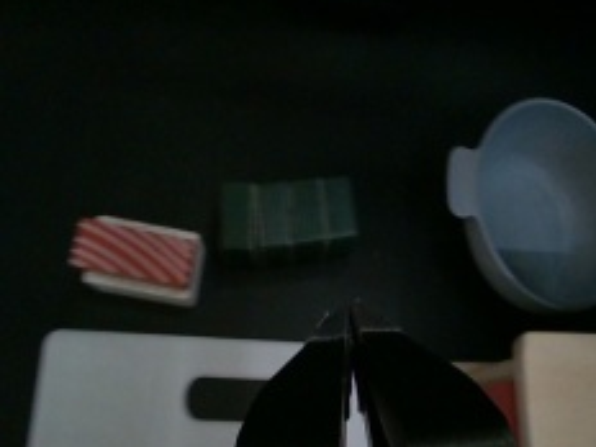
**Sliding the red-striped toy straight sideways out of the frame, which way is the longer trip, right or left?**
right

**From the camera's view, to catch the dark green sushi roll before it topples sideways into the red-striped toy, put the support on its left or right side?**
left

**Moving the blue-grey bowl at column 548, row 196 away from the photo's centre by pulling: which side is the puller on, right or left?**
right

